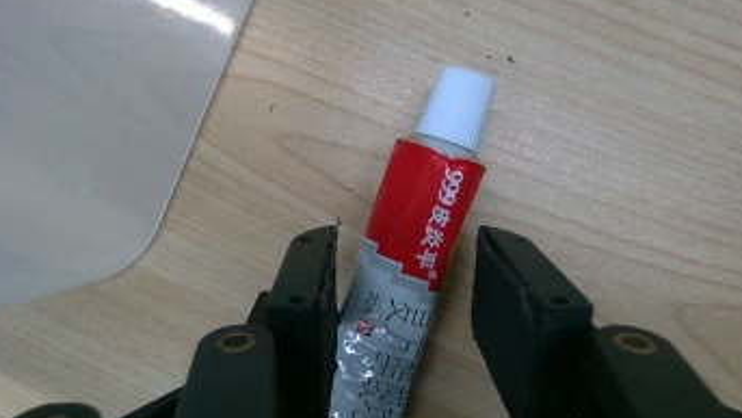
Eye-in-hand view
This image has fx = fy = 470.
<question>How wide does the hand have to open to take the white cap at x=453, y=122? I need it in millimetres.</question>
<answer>~13 mm</answer>
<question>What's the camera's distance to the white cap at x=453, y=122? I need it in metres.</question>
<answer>~0.106 m</answer>
